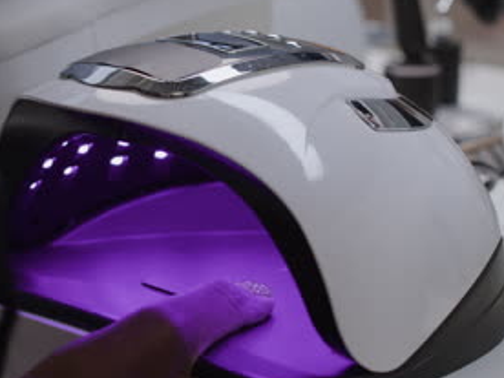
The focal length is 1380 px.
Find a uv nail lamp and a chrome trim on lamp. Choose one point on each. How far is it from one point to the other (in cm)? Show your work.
Uv nail lamp: at (258, 212), depth ≈ 52.0 cm
Chrome trim on lamp: at (229, 68), depth ≈ 55.2 cm
Difference across the image ≈ 5.8 cm
Depth difference = 55.2 - 52.0 = 3.2 cm
Straight-line distance = √(difference across the image² + depth difference²) = √(5.8² + 3.2²) = 6.6 cm
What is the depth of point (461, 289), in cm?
53.4
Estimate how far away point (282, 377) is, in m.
0.54
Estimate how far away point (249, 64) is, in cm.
55.6
